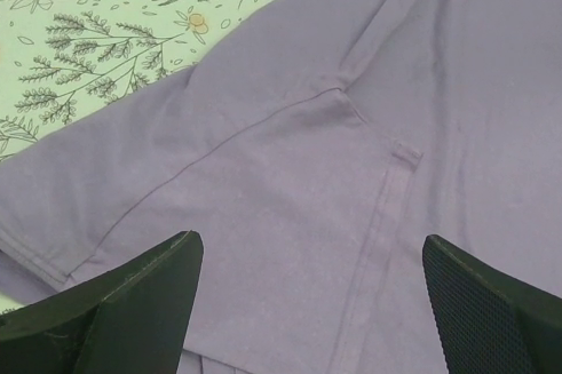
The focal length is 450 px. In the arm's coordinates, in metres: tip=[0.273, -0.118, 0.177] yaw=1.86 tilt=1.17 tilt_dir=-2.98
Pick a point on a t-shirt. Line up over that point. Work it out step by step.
T-shirt: at (471, 84)
Where the gripper would land: (244, 279)
Offset right in the picture ≈ 0.185 m
Offset up in the picture ≈ 0.168 m
Picture right, in the arm's axes = (cos(yaw), sin(yaw)) = (cos(1.86), sin(1.86)) = (-0.285, 0.958)
Picture up, in the arm's axes = (-sin(yaw), cos(yaw)) = (-0.958, -0.285)
Move = offset right × picture right + offset up × picture up = 0.185 × (-0.285, 0.958) + 0.168 × (-0.958, -0.285) = (-0.214, 0.129) m
New position = tip + move = (0.273, -0.118) + (-0.214, 0.129) = (0.059, 0.011) m
Length of the move = √((-0.214)² + 0.129²) = 0.250 m
Already lined up (within 0.02 m)? 0.250 ≥ 0.02, so no
